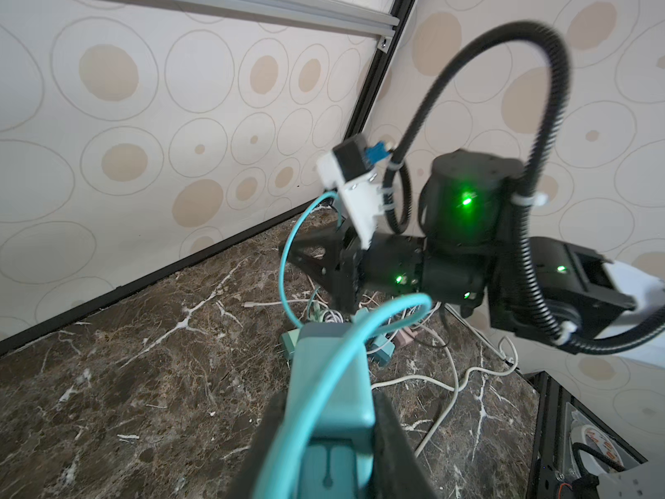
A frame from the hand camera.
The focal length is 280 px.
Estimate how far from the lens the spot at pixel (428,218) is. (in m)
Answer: 0.228m
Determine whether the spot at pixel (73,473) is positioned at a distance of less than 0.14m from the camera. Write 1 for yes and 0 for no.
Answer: 0
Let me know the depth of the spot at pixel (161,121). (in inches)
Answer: 15.3in
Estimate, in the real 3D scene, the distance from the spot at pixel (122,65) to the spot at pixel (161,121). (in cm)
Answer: 7.8cm
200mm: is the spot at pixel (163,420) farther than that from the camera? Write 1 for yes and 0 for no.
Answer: 1
